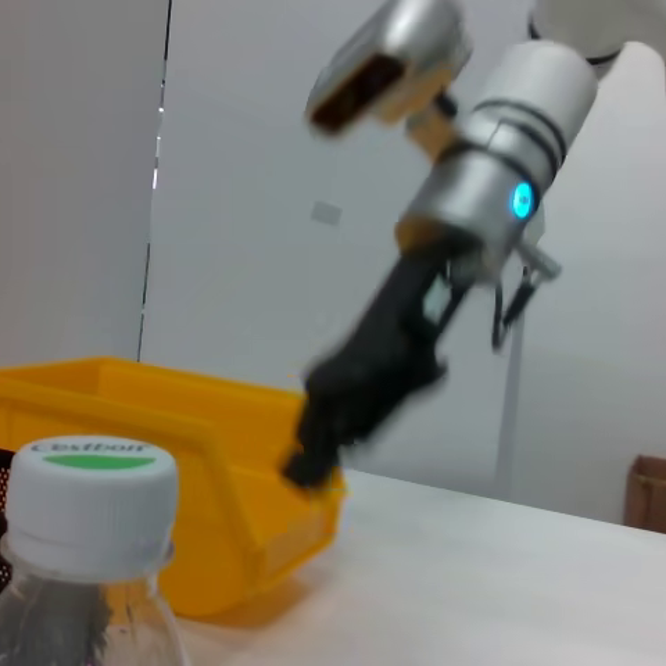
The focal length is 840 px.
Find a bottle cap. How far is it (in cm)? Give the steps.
Pixel: (90, 500)
Edges: (7, 498), (174, 516)
Size in pixels = √((174 - 7)² + (516 - 498)²) = 168 px
Actual size ≈ 3.1 cm
Distance from the camera = focal length × actual size / size in pixels = 840 × 3.1 / 168 = 15.5 cm
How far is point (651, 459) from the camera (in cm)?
216.9
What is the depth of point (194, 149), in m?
0.909
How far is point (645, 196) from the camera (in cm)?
215.6
